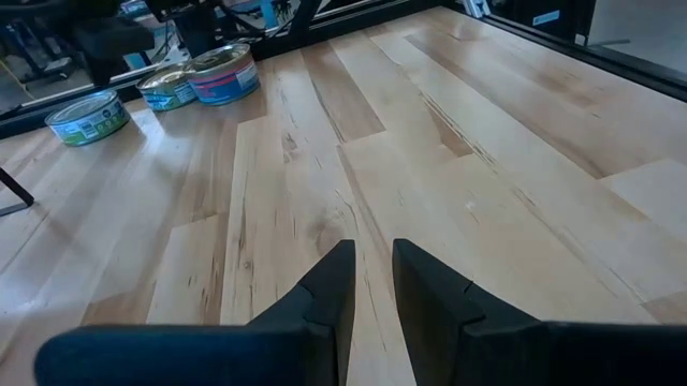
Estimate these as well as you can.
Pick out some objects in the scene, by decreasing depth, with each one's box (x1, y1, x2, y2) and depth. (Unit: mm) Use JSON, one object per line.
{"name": "green tin can", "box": [136, 63, 196, 112], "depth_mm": 432}
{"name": "green tin can", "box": [45, 90, 130, 146], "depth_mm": 410}

